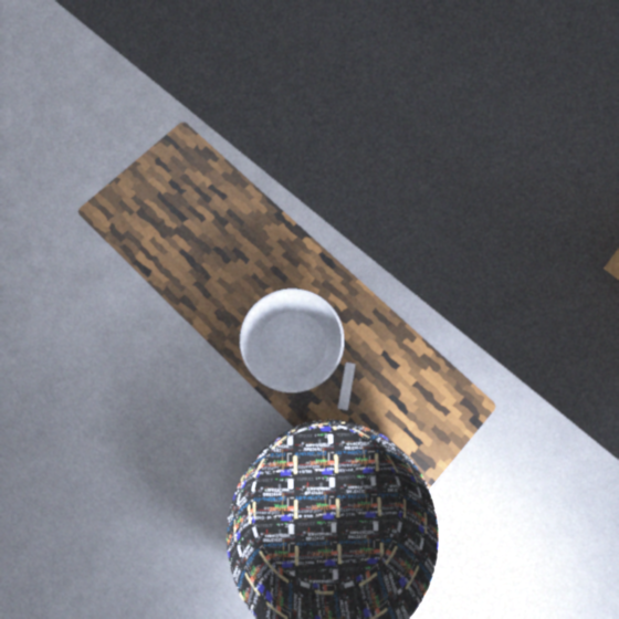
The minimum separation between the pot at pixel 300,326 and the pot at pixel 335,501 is 1.6 inches.
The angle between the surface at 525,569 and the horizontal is 0 deg.
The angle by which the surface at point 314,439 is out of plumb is 90 deg.
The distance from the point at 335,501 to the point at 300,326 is 9.9 inches.
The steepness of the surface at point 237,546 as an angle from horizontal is 86 deg.
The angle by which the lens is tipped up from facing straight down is 11 deg.
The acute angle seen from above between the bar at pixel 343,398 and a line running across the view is 79 deg.
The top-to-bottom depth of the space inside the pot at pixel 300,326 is 2.4 inches.
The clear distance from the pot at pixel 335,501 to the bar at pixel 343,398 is 0.9 inches.
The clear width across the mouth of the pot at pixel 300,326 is 5.3 inches.
